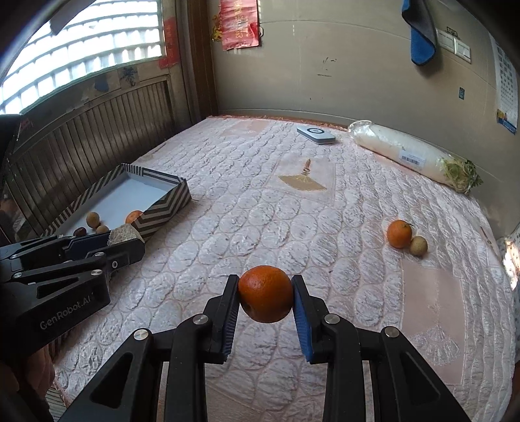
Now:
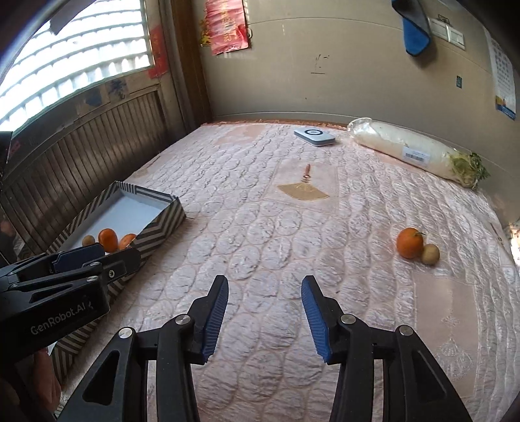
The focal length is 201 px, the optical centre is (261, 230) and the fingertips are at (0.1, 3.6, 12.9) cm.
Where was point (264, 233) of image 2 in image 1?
[264, 216]
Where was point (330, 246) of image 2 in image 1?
[325, 231]
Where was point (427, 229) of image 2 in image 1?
[417, 224]
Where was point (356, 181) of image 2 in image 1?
[352, 177]
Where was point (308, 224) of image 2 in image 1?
[305, 211]
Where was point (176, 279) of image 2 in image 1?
[179, 253]
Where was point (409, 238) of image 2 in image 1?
[399, 228]
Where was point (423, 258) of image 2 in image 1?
[412, 249]
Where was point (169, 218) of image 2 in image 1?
[176, 198]
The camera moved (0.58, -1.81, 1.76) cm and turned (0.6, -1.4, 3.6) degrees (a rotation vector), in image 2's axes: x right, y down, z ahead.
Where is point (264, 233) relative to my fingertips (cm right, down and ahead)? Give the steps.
Match in image 1: (264, 216)
Lens distortion: small
With the camera's turn undone = (264, 216) rotated by (-0.6, 1.4, -3.6) degrees = (268, 218)
Shift in y = 218 - 233 = -15 px
Pixels from centre = 218 - 230 = -12 px
Depth = (focal length · move down - pixels from centre · move ahead) / shift = (201 · (-1.81) - (-12) · 1.76) / (-15) = (-363.81 - (-21.12)) / (-15) = -342.69 / (-15) = 22.8 cm
Right of the camera = (x - centre x) · depth / focal length = (264 - 261) · 22.8 / 201 = 0.3 cm
Down from the camera = (y - centre y) · depth / focal length = (233 - 230) · 22.8 / 201 = 0.3 cm
From the fingertips = (right, down, depth) - fingertips = (0.3, 0.3, 22.8) - (0.1, 3.6, 12.9) = (0.2, -3.3, 9.9) cm
Between the fingers? no
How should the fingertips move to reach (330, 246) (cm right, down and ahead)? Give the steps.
Match in image 1: (325, 231)
Lens distortion: small
With the camera's turn undone = (325, 231) rotated by (-0.6, 1.4, -3.6) degrees = (330, 229)
Shift in y = 229 - 246 = -17 px
Pixels from centre = 229 - 230 = -1 px
Depth = (focal length · move down - pixels from centre · move ahead) / shift = (201 · (-1.81) - (-1) · 1.76) / (-17) = (-363.81 - (-1.76)) / (-17) = -362.05 / (-17) = 21.3 cm
Right of the camera ≈ 7.7 cm
Down from the camera ≈ 1.8 cm
From the fingertips = (right, down, depth) - fingertips = (7.7, 1.8, 21.3) - (0.1, 3.6, 12.9) = (7.6, -1.8, 8.4) cm
Between the fingers? no
